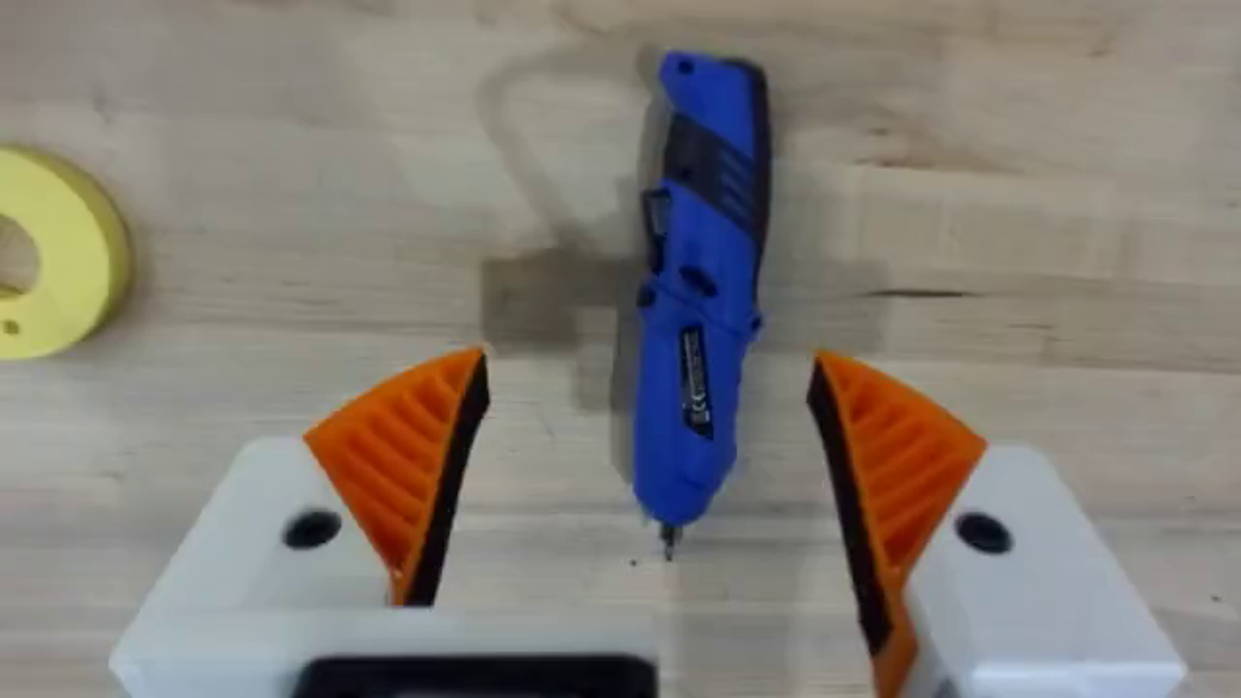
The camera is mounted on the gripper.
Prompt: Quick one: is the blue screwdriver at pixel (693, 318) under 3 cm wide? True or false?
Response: False.

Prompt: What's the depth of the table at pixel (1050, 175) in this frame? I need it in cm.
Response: 33.0 cm, roughly.

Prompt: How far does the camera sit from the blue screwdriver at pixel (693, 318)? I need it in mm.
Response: The depth is 290 mm.

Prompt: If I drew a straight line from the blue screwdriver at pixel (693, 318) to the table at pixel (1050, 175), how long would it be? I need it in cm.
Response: I'd say 18.7 cm.

